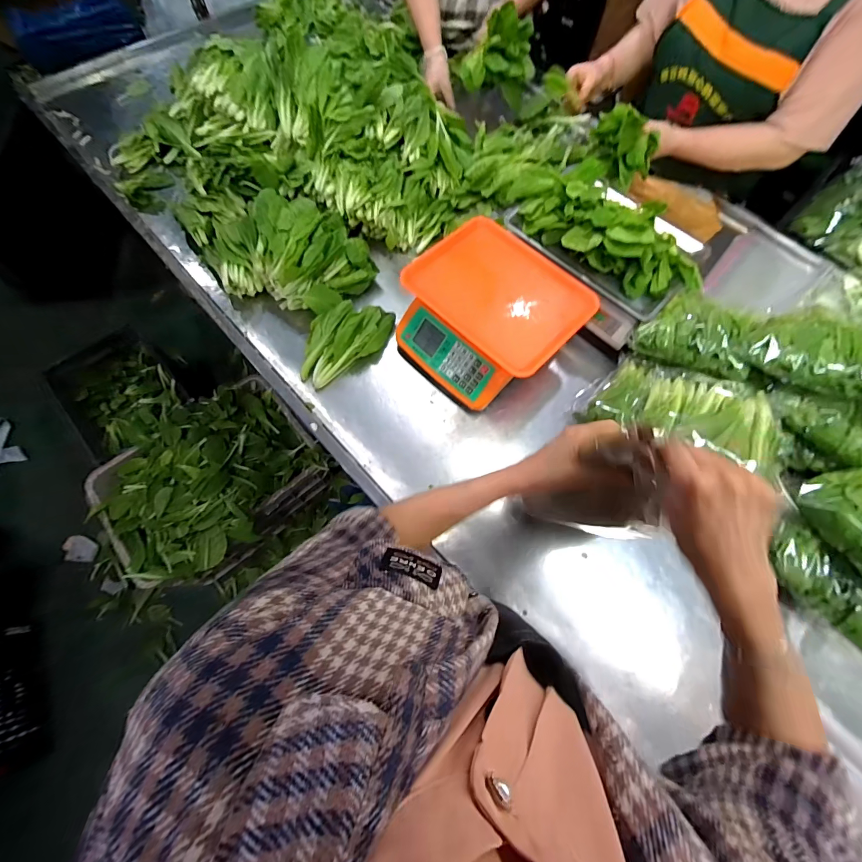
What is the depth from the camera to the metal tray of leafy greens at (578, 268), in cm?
71.5
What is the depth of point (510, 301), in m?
0.663
